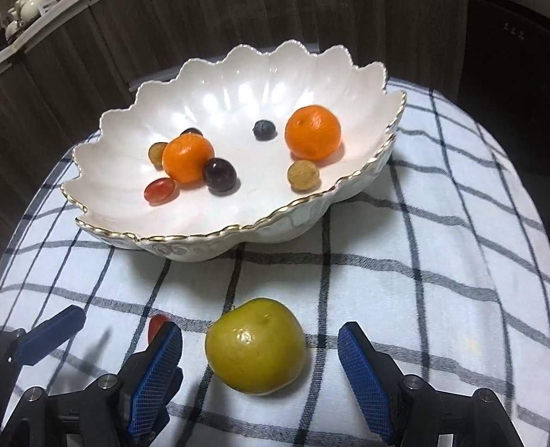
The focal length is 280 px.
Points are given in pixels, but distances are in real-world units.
distance from the spot at pixel (127, 68) to the spot at pixel (465, 233) is roughly 897 mm
Going straight from the spot at pixel (466, 167) to the spot at pixel (310, 421) covers 227 mm.
Looking through the camera, the spot at pixel (127, 68) is about 663 mm away.
The z-distance from the camera to the spot at pixel (60, 61) is 591 mm.
Between the spot at pixel (466, 167) and the spot at pixel (465, 233), the lens is nearest to the spot at pixel (465, 233).
Depth comparison of the spot at pixel (141, 319) and the spot at pixel (310, 421): the farther is the spot at pixel (141, 319).
